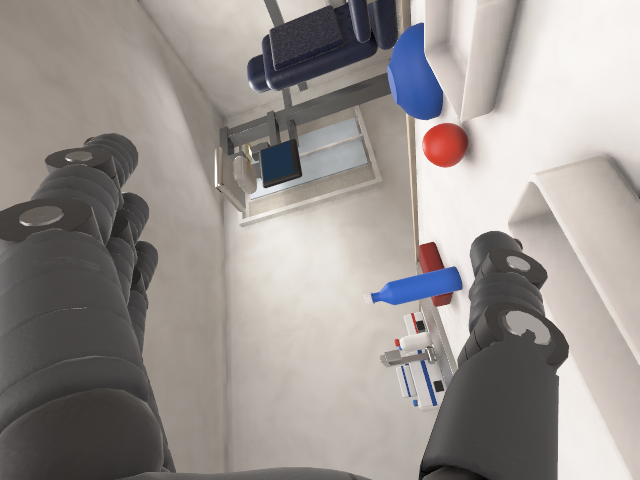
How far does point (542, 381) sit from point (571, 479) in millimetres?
510

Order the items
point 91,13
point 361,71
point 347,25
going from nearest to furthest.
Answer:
point 347,25
point 91,13
point 361,71

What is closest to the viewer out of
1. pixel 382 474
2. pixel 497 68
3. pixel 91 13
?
pixel 497 68

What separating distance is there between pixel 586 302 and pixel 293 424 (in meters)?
3.365

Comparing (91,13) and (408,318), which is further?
(91,13)

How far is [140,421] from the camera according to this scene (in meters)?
0.041

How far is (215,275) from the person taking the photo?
12.590 ft

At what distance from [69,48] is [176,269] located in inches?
77.96

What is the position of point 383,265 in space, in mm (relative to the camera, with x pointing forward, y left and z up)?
(3539, -685, -275)

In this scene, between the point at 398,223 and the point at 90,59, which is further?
the point at 398,223

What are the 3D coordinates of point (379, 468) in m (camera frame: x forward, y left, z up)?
(2.774, -0.503, -1.933)

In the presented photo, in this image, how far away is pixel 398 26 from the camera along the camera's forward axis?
1.984 metres

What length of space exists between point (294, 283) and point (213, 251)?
1.072 metres

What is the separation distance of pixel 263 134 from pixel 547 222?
3775mm

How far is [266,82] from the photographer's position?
222.7 centimetres

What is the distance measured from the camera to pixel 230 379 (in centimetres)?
346.4

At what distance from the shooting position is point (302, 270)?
3.784 m

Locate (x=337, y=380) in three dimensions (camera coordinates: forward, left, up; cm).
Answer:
(316.7, -16.9, -135.6)

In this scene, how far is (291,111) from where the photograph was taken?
3587 millimetres

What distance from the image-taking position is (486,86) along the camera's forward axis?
31.2 centimetres

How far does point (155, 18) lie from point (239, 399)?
451.9 centimetres

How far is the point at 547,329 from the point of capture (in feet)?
0.285

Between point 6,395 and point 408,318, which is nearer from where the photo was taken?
point 6,395
